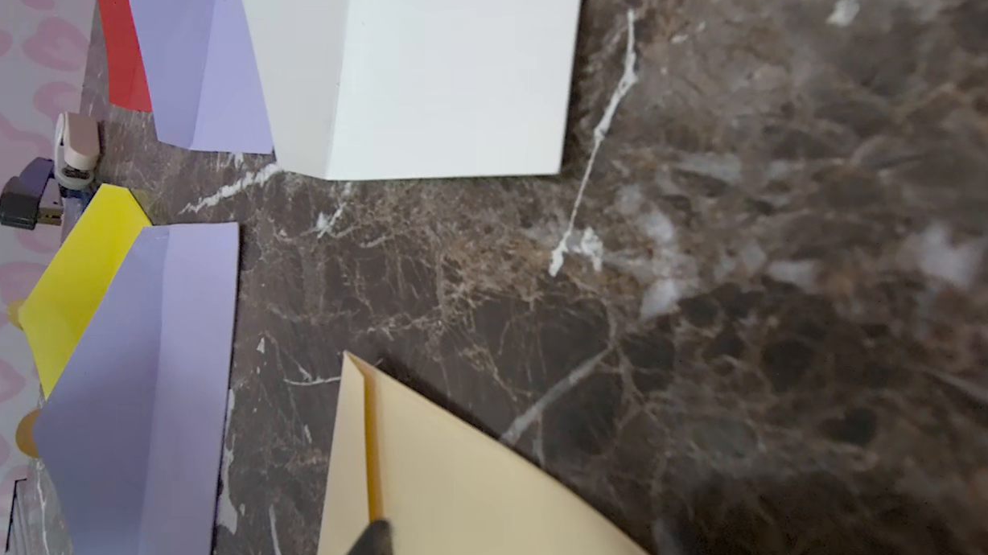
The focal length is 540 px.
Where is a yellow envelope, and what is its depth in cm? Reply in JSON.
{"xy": [69, 291], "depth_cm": 40.7}
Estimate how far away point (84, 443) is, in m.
0.300
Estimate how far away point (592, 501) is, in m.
0.110
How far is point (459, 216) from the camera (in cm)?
14.5
